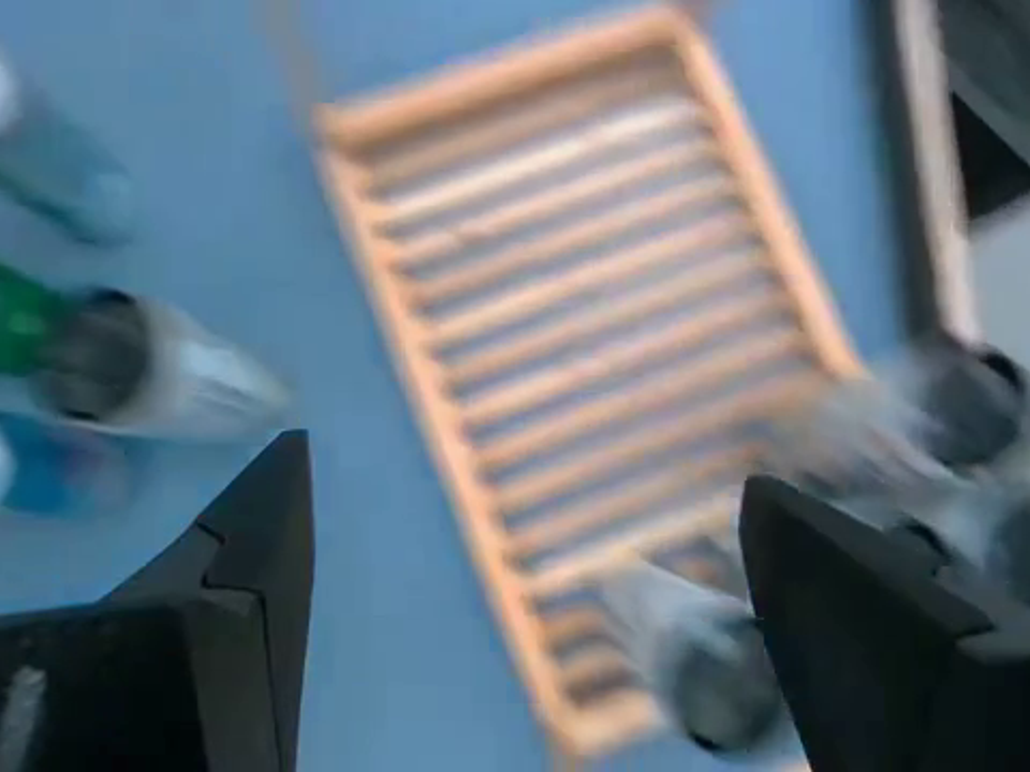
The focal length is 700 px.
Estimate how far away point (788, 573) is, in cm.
9.2
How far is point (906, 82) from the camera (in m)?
0.443
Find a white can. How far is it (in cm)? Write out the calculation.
Pixel: (142, 376)
Opposite edges: (148, 433), (185, 316)
Size in the image = sqrt((185 - 148)^2 + (433 - 316)^2) = 123 px
Physical size ≈ 5.0 cm
Distance from the camera = focal length * physical size / size in the image = 700 * 5.0 / 123 = 28.5 cm
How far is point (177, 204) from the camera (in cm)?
42.8
